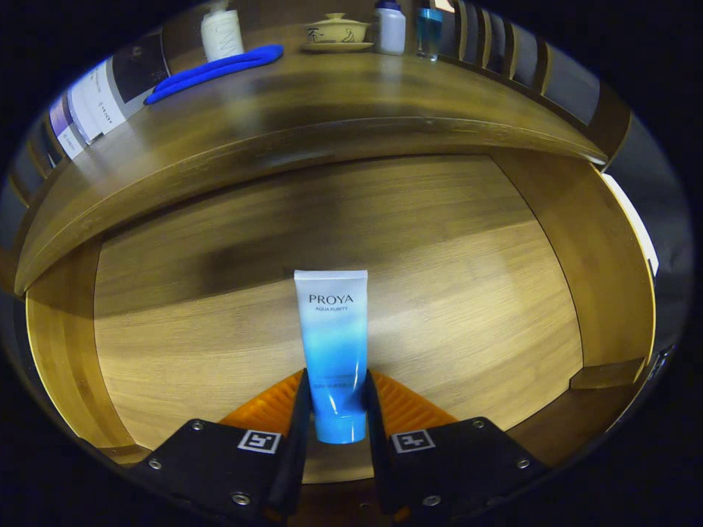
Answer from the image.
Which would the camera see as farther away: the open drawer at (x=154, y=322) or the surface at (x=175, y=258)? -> The surface at (x=175, y=258) is farther.
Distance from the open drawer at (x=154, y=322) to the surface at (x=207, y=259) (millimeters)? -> Best guess: 82 mm.
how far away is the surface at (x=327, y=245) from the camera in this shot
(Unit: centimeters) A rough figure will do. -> I'd estimate 19 cm.
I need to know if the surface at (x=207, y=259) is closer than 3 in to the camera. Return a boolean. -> false
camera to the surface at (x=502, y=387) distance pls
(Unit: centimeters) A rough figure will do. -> 14 cm from the camera.
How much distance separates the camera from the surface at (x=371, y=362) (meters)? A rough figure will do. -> It's about 0.15 m away.
